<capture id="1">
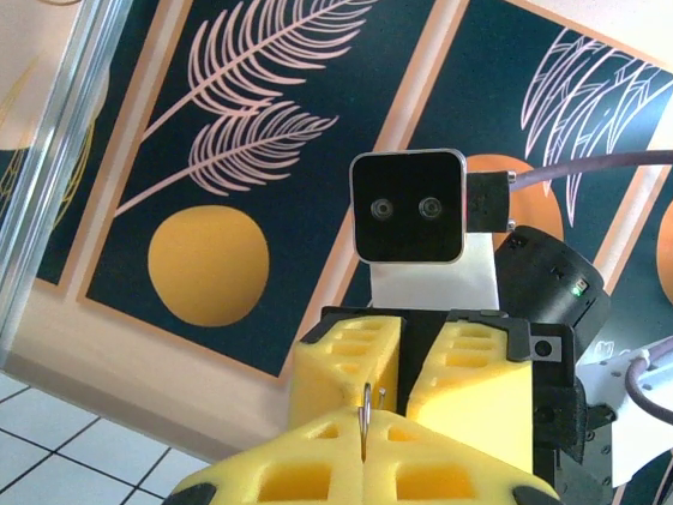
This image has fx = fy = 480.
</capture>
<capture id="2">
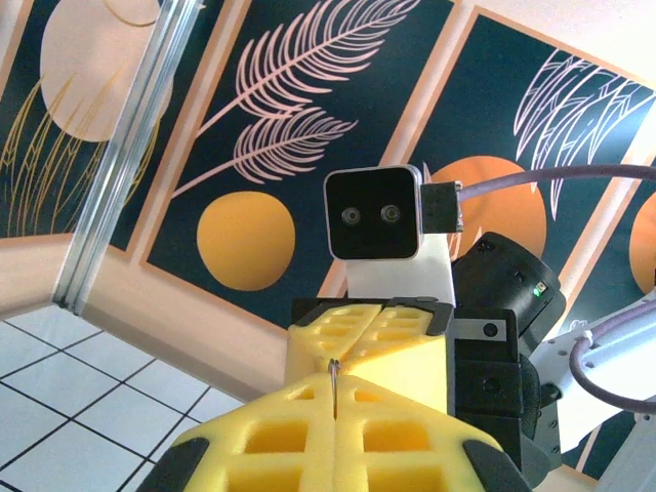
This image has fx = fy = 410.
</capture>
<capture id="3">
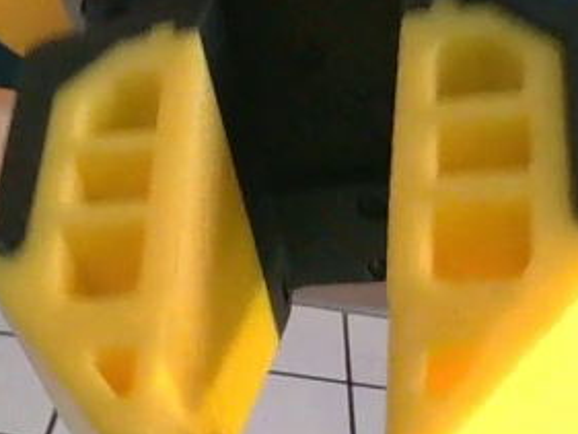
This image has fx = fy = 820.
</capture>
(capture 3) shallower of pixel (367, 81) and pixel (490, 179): Pixel (490, 179)
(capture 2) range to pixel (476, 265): 24.9 cm
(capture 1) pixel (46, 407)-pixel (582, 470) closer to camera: Pixel (582, 470)
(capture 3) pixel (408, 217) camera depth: 9.1 cm
